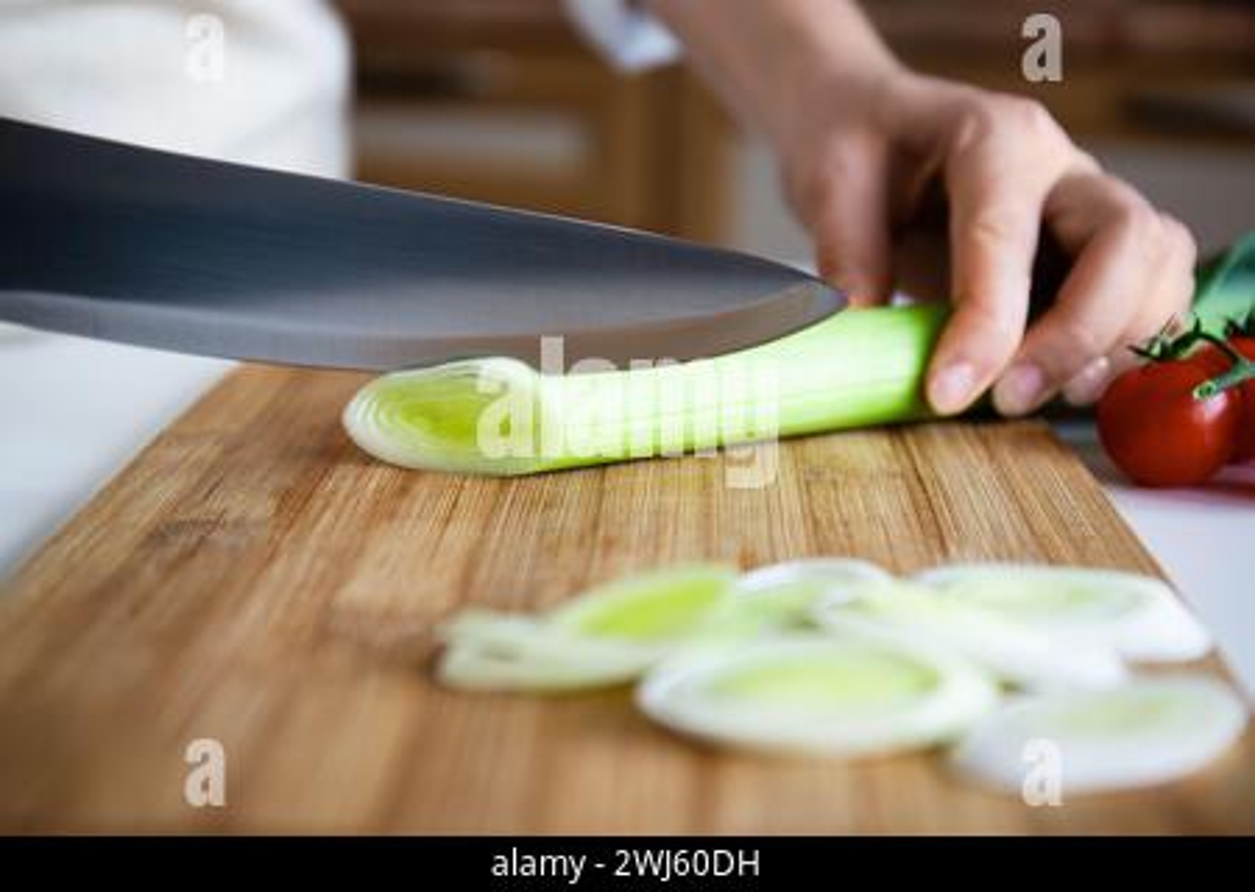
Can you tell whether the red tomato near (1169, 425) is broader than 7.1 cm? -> No.
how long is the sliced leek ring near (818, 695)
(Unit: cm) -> About 6.6 cm.
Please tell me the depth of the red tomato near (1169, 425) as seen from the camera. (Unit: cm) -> About 65.6 cm.
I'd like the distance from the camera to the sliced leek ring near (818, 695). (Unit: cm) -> About 51.9 cm.
